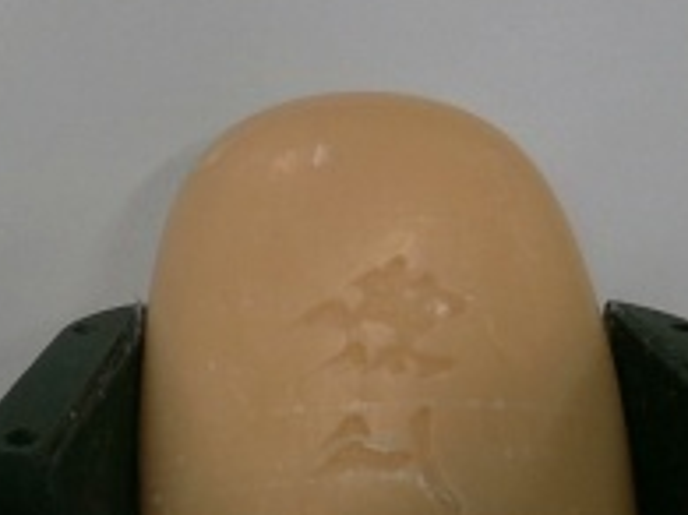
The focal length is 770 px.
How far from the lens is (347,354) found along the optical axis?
0.077 m

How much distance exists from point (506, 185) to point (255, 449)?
43 mm

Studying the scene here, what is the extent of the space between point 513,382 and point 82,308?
0.210 ft

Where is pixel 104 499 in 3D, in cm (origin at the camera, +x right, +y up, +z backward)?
(-2.4, -2.4, -7.4)

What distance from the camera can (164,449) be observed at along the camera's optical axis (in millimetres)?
78

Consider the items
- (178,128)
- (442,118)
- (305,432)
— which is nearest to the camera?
(305,432)

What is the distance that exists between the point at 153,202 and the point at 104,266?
1.3cm

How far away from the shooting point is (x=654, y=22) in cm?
14.1

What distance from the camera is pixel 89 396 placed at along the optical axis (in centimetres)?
7.3

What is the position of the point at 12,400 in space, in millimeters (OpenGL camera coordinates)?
(-32, -14, -71)

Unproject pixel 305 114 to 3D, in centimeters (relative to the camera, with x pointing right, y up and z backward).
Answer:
(-0.5, 1.7, -9.4)

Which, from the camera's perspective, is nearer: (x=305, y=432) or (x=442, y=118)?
(x=305, y=432)

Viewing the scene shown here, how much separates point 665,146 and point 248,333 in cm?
8.5

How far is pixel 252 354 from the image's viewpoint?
0.256 feet

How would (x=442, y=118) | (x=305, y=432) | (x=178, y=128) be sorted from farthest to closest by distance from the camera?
(x=178, y=128) → (x=442, y=118) → (x=305, y=432)

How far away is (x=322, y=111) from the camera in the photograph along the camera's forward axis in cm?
9.4

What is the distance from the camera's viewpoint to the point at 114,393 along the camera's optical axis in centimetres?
7.8

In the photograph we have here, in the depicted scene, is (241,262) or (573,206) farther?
(573,206)

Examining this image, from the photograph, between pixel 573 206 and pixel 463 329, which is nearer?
pixel 463 329

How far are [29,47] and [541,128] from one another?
0.086 meters

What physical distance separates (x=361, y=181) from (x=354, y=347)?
0.79 inches

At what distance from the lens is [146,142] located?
0.402 feet

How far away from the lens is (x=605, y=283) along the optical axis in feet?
0.390
